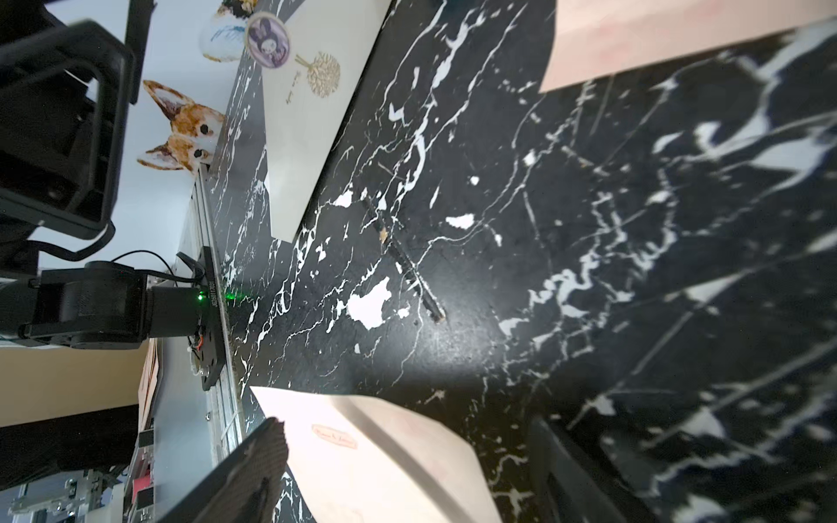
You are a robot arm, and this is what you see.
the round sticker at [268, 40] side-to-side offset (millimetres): left by 84
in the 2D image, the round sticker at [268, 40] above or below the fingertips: above
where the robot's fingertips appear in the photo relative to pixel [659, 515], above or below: above
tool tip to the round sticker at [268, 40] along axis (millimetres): 150
